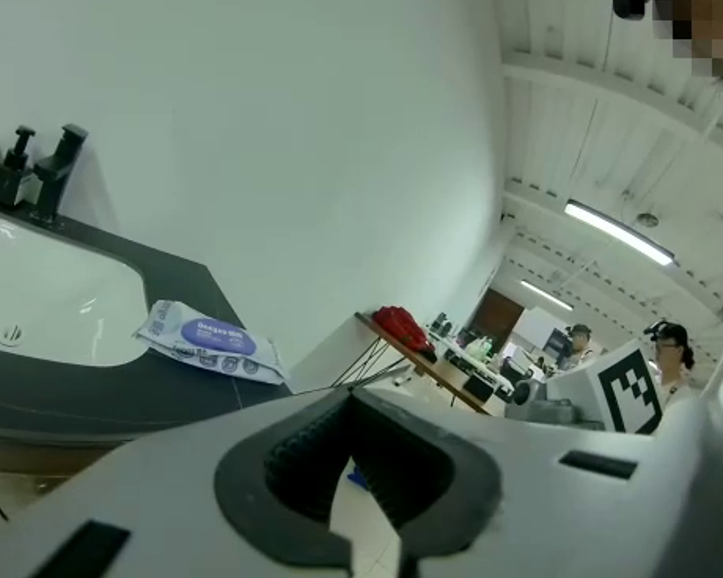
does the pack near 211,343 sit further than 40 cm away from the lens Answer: no
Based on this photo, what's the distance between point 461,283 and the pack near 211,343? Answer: 291.7 cm
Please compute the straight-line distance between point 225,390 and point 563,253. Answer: 454.4 cm
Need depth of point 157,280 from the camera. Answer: 36.3 cm
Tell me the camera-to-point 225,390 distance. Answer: 26.6 cm
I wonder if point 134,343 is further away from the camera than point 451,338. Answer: no
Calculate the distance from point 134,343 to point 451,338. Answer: 280.6 cm
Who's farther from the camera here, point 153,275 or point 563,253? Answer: point 563,253
